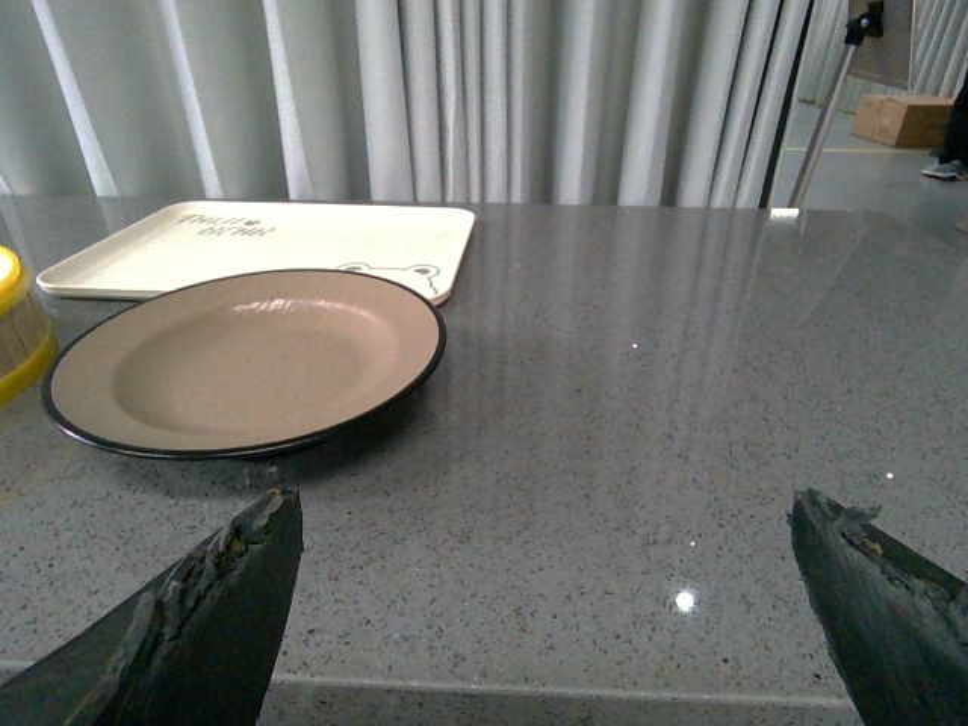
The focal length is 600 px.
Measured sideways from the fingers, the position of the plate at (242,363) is seventeen centimetres left.
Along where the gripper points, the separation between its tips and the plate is twenty-seven centimetres.
